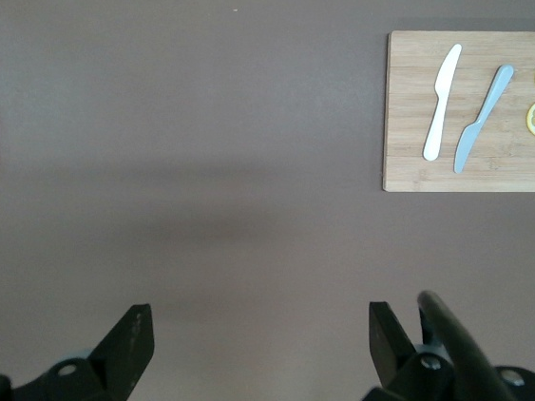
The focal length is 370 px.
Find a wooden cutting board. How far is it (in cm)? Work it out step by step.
Position in the image: (508, 159)
Opposite edges: (484, 190), (485, 31)
Span in pixels = sqrt((485 - 484)**2 + (190 - 31)**2) = 159 px
Real span ~ 23.5 cm
Depth = focal length * real span / span in pixels = 370 * 23.5 / 159 = 54.7 cm
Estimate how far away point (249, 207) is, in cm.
57.9
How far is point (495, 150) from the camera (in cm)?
55.5
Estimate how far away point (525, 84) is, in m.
0.540
